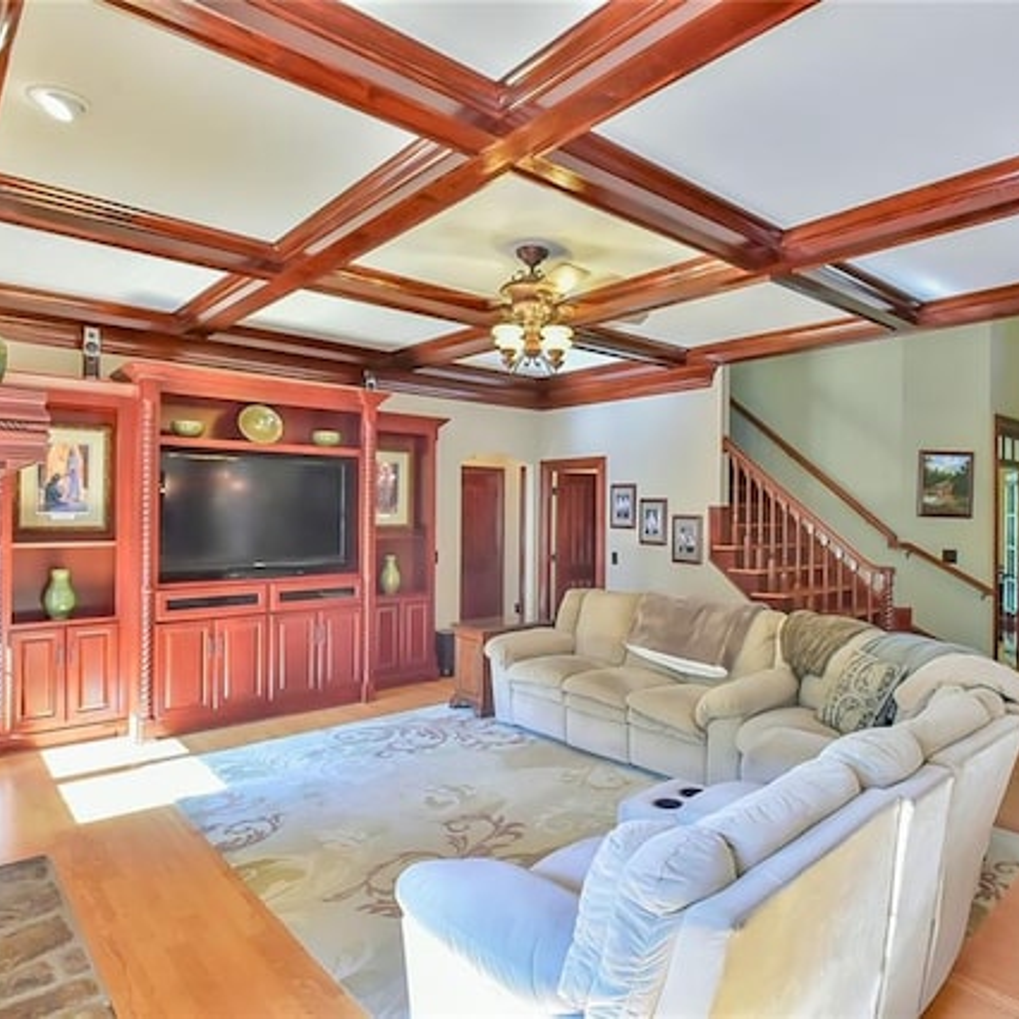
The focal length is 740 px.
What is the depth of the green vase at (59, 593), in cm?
478.9
